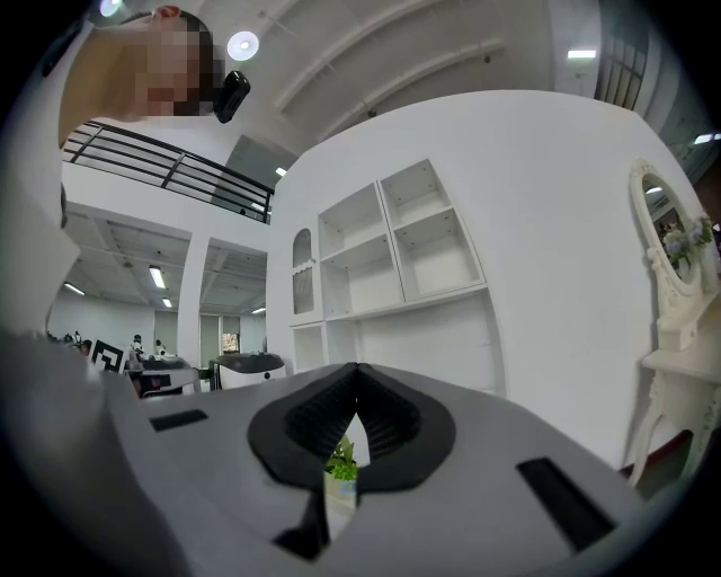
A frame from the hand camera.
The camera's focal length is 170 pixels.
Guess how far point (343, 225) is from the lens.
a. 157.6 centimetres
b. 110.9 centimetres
b
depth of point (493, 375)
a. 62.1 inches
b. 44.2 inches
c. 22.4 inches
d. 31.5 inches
c
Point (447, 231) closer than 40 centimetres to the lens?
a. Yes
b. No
b
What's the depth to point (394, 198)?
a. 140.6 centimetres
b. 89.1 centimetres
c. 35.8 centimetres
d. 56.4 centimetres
b
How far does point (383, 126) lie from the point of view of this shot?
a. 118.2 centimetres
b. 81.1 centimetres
a
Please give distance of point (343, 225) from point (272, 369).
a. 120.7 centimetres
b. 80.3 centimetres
a
